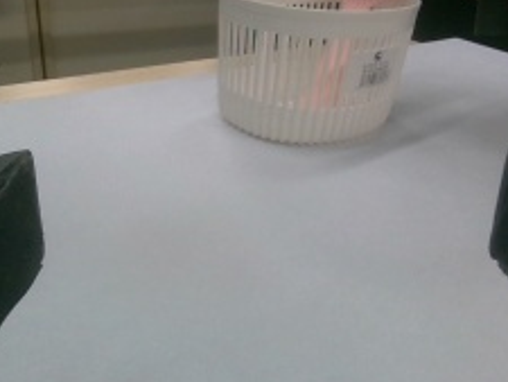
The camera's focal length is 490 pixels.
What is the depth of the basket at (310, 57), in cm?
35.7
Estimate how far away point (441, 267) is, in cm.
24.9
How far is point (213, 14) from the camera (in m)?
1.73
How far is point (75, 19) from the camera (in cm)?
150.5
